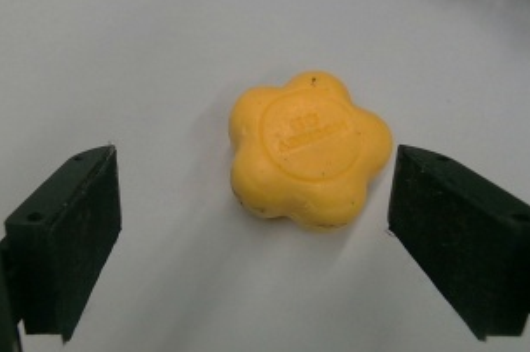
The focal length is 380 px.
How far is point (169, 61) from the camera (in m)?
0.199
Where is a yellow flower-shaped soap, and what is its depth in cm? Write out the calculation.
Location: (311, 142)
Opposite edges: (267, 216), (338, 80)
Size in pixels = √((338 − 267)² + (216 − 80)²) = 153 px
Physical size ≈ 6.1 cm
Distance = focal length × physical size / size in pixels = 380 × 6.1 / 153 = 15.2 cm
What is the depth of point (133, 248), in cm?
16.0
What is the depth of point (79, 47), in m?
0.205
